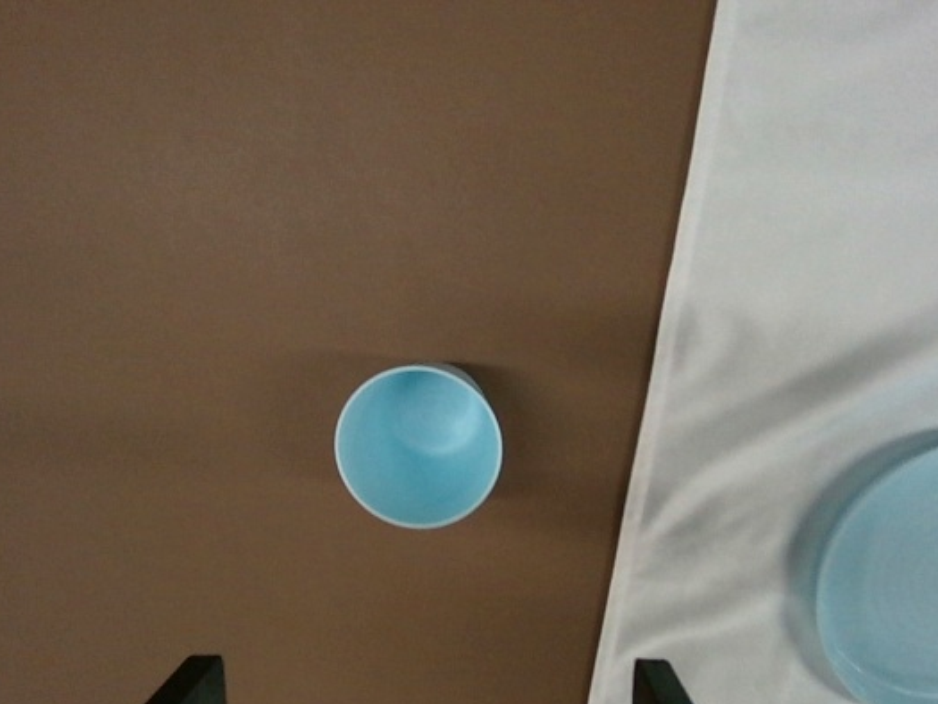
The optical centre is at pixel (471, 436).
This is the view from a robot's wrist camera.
Tell me the coordinates of the cup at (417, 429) in the camera's frame of reference, where the axes are x forward, y left, z up, in millimetres.
=> 396, 31, 4
